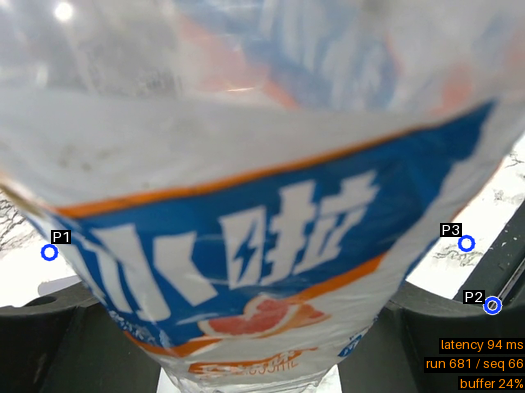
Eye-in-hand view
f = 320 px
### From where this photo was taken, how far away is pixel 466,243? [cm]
~27.2 centimetres.

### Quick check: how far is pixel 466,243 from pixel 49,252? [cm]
~35.0 centimetres.

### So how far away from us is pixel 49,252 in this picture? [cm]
~26.2 centimetres.

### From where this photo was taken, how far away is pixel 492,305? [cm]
~26.7 centimetres.

